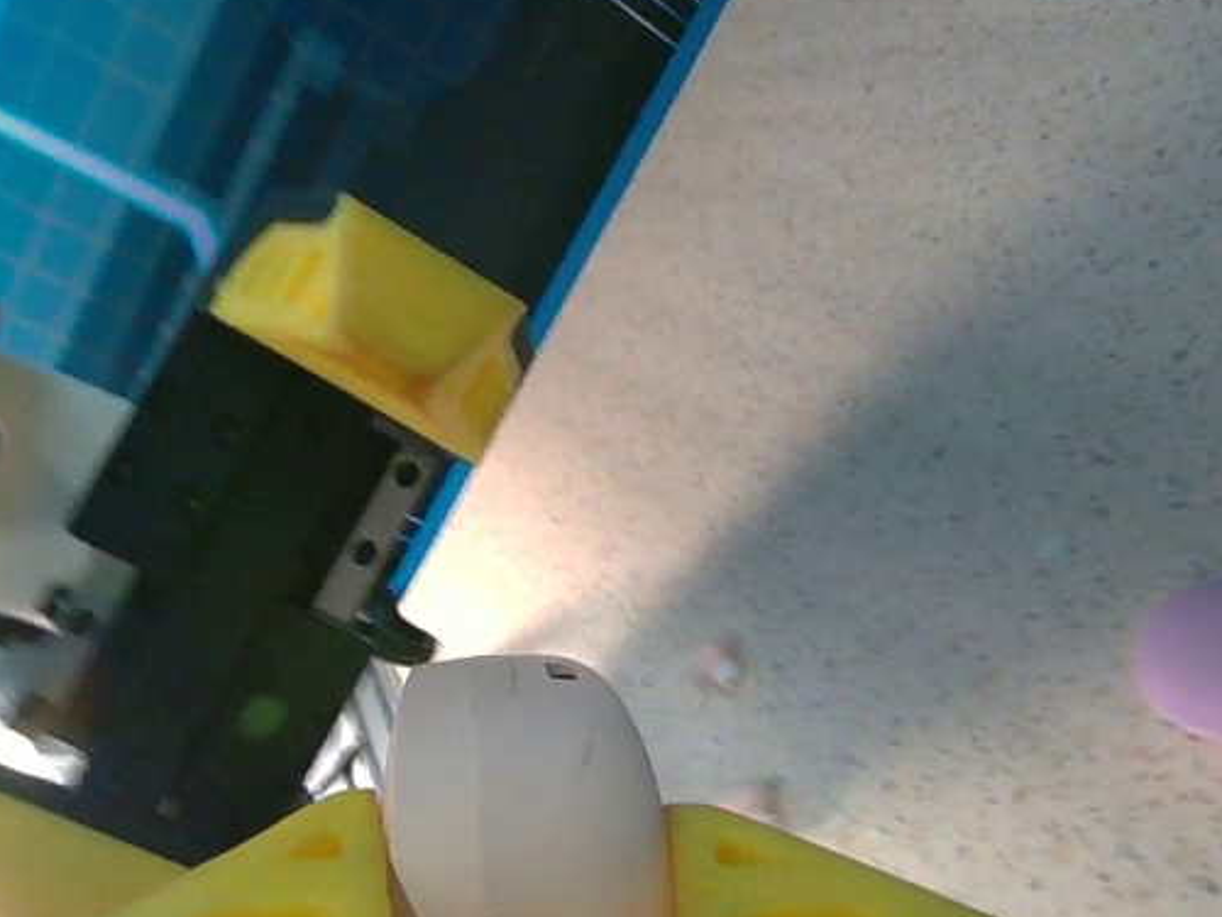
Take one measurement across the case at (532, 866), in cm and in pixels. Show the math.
Actual size ≈ 2.3 cm
Edges: (394, 866), (665, 866)
Size in pixels = 665 - 394 = 271 px
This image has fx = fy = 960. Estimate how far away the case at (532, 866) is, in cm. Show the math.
Depth = focal length * actual size / size in pixels = 960 * 2.3 / 271 = 8.1 cm
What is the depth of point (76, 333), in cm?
67.4
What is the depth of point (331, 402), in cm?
19.7
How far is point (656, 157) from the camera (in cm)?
67.7
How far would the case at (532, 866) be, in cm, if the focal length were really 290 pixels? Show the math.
Depth = focal length * actual size / size in pixels = 290 * 2.3 / 271 = 2.5 cm
